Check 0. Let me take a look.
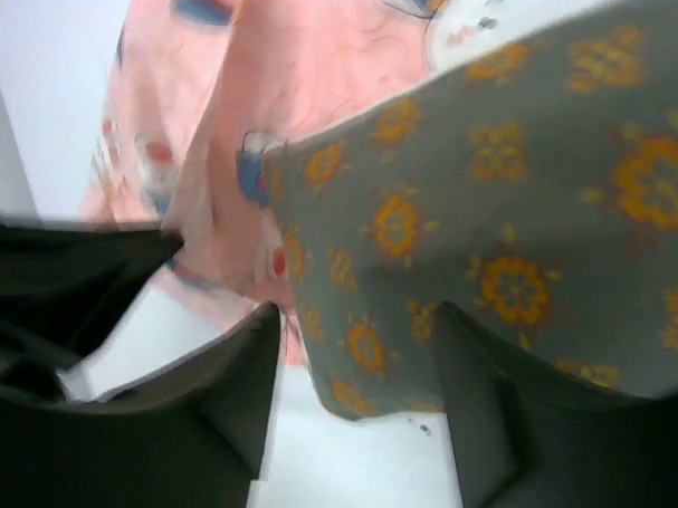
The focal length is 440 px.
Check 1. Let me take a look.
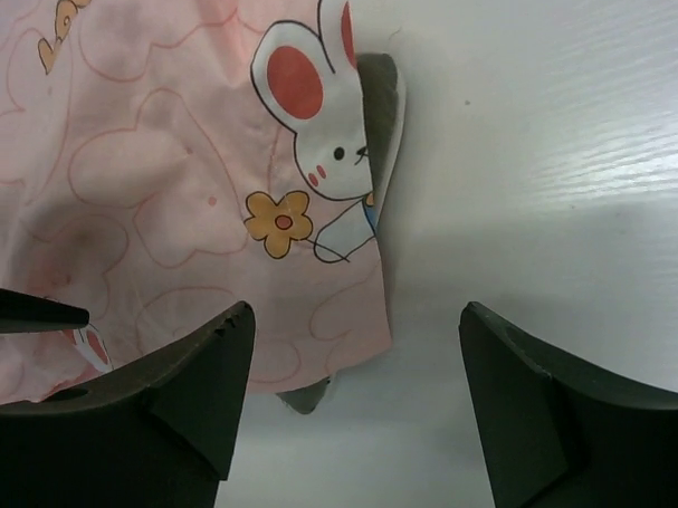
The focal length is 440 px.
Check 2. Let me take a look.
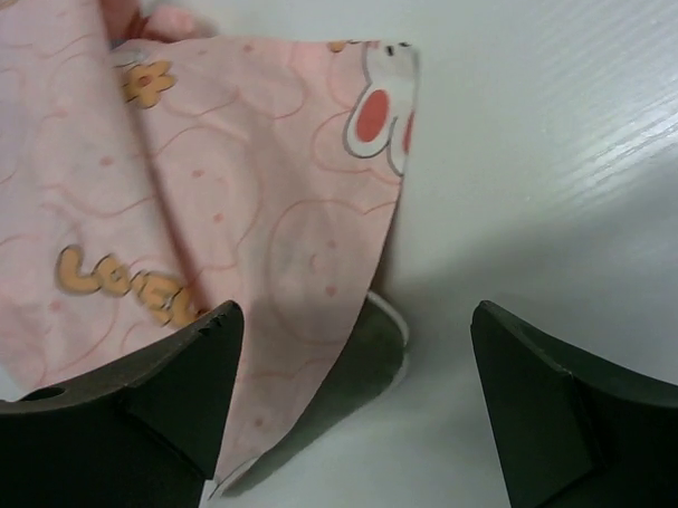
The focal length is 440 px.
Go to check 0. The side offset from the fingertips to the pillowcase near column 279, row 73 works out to 2 inches to the left.
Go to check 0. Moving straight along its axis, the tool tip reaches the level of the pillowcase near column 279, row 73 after 7 inches.
